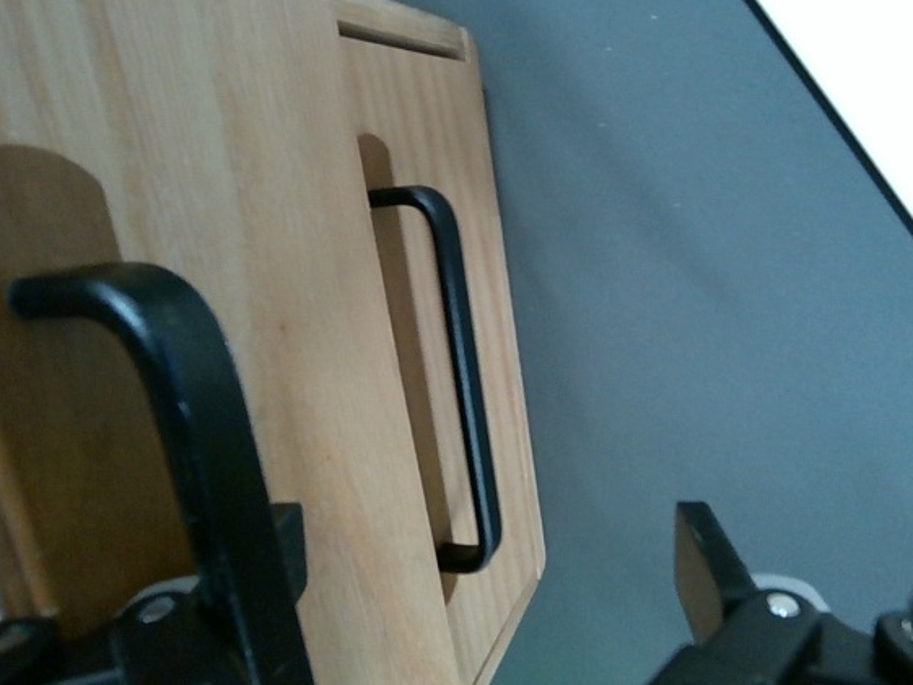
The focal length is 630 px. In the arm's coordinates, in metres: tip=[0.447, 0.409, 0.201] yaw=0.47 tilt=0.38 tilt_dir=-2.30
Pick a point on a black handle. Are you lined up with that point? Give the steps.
Black handle: at (183, 379)
Where the gripper would land: (642, 294)
Error right in the image ≈ -0.018 m
Error up in the image ≈ 0.057 m (measured parallel to the ground, though from here the point appears below the landing spot)
Image right, in the arm's axes = (cos(yaw), sin(yaw)) = (cos(0.47), sin(0.47)) = (0.892, 0.453)
Image up, in the arm's axes = (-sin(yaw), cos(yaw)) = (-0.453, 0.892)
Move = error right × image right + error up × image up = -0.018 × (0.892, 0.453) + 0.057 × (-0.453, 0.892) = (-0.042, 0.043) m
New position = tip + move = (0.447, 0.409) + (-0.042, 0.043) = (0.405, 0.452) m
Length of the move = √((-0.042)² + 0.043²) = 0.060 m
Lined up (within 0.02 m)? 0.060 ≥ 0.02, so no
